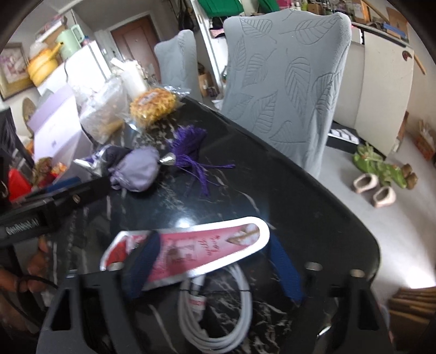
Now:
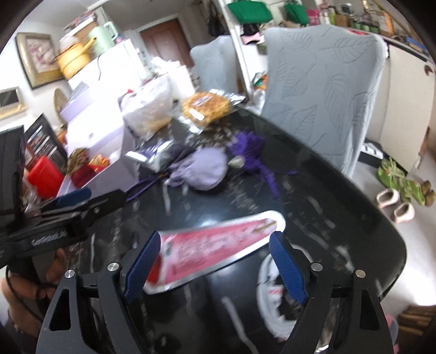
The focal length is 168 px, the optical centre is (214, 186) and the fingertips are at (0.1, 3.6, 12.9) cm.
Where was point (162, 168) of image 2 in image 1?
[104, 172]
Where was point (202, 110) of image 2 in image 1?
[146, 108]
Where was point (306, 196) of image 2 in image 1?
[243, 192]
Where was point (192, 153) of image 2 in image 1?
[127, 154]
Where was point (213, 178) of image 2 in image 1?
[143, 179]
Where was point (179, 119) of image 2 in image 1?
[127, 120]
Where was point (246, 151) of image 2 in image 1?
[181, 147]
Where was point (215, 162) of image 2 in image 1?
[145, 162]
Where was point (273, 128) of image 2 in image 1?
[219, 120]
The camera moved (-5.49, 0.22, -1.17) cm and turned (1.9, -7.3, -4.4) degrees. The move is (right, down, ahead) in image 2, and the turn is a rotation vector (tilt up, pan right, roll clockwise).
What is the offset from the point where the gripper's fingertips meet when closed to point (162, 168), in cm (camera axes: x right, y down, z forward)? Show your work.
Same point in image 1: (104, 172)
Lens distortion: too large to triangulate
Estimated depth ≈ 23.6 cm
Right of the camera ≈ -7.5 cm
Down from the camera ≈ -2.6 cm
From the fingertips = (right, down, depth) − fingertips = (-7.5, -2.6, 23.6) − (0.1, 3.6, 12.9) = (-7.6, -6.2, 10.7) cm
Between the fingers? no
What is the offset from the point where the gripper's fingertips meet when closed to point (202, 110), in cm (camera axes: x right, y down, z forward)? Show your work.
Same point in image 1: (146, 108)
Lens distortion: too large to triangulate
Estimated depth ≈ 29.2 cm
Right of the camera ≈ -2.2 cm
Down from the camera ≈ -14.1 cm
From the fingertips = (right, down, depth) − fingertips = (-2.2, -14.1, 29.2) − (0.1, 3.6, 12.9) = (-2.3, -17.7, 16.3) cm
Between the fingers? no
